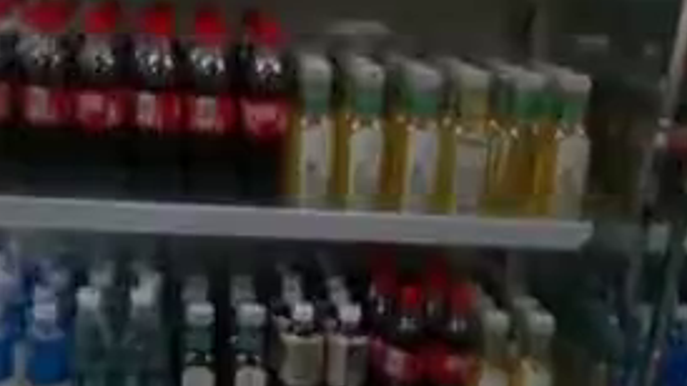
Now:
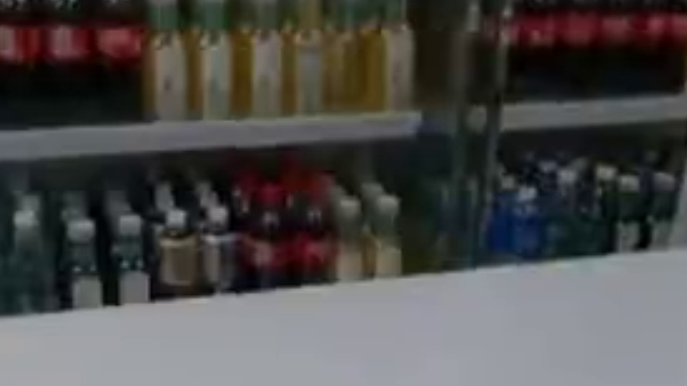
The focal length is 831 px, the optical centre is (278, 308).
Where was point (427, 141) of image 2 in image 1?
[596, 257]
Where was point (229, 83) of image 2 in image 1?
[378, 172]
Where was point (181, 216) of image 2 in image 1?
[309, 311]
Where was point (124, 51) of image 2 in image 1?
[267, 128]
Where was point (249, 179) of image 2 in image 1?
[388, 278]
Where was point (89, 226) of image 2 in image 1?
[208, 311]
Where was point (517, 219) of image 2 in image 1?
out of view
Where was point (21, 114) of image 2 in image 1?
[153, 185]
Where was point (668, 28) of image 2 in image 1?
out of view
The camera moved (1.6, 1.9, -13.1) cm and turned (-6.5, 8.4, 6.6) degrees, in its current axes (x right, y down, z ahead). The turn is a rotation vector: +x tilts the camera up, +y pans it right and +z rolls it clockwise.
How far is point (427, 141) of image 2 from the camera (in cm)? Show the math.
Match in image 1: (596, 257)
Lens distortion: small
Corrected for the turn = (596, 257) rotated by (6.5, -8.4, -6.6) degrees = (454, 137)
Disparity in x = 454 - 427 = 27 px
Pixels from centre = 454 - 278 = 176 px
Depth = (focal length · move right - pixels from centre · move ahead) / disparity = (831 · 1.6 - 176 · (-13.1)) / 27 = (1329.6 - (-2305.6)) / 27 = 3635.2 / 27 = 134.6 cm
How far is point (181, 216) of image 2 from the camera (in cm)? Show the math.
Match in image 1: (309, 311)
Lens distortion: small
Corrected for the turn = (309, 311) rotated by (6.5, -8.4, -6.6) degrees = (181, 220)
Disparity in y = 220 - 216 = 4 px, too small to triangulate
Estimated depth ≈ 129.9 cm
